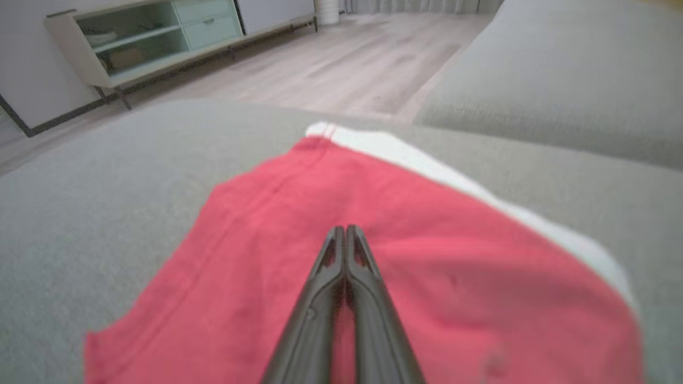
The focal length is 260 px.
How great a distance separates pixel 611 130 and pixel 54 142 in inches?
81.14

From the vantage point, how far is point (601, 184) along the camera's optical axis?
0.561ft

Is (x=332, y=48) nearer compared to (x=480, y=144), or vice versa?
(x=480, y=144)

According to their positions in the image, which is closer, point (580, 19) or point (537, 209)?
point (537, 209)

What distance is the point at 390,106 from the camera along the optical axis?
3.819 ft

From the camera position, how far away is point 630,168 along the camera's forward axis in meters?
0.188

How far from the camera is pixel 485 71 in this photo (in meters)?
0.407

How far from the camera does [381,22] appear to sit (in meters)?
2.643

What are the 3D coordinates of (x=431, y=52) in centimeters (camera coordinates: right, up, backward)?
(59.2, 107.1, -172.1)

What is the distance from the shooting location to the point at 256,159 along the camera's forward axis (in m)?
0.228

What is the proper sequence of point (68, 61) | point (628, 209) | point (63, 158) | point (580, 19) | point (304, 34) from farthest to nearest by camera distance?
1. point (304, 34)
2. point (68, 61)
3. point (580, 19)
4. point (63, 158)
5. point (628, 209)

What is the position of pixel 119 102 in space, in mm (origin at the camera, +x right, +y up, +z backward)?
(-1407, 706, -1612)

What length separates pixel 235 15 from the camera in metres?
1.821

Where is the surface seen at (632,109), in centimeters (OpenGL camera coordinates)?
(34.8, 12.5, -29.5)

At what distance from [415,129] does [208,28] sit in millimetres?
2088

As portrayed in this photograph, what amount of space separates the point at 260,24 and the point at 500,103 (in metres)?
2.264

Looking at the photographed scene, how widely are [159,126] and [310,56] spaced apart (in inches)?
75.20

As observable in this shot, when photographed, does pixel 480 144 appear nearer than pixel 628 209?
No

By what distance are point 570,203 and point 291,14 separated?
272.3 centimetres

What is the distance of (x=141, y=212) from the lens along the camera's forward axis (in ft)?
0.624

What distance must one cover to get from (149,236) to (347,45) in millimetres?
2361

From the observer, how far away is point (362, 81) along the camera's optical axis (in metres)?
1.438

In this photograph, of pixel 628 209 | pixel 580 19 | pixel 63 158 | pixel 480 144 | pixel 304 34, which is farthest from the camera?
pixel 304 34
